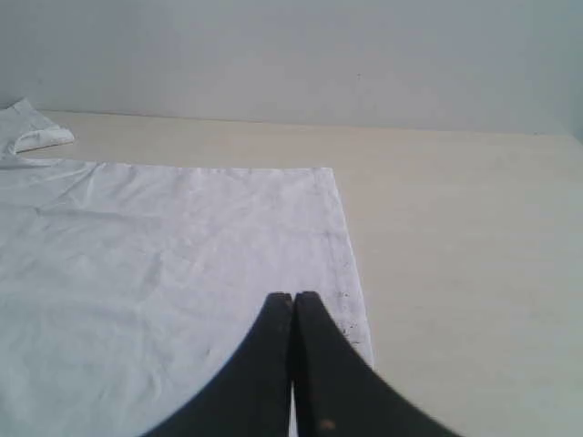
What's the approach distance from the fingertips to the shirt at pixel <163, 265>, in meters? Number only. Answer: 0.254
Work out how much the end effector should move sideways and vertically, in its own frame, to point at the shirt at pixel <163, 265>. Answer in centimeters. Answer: left by 11.1; down by 11.9
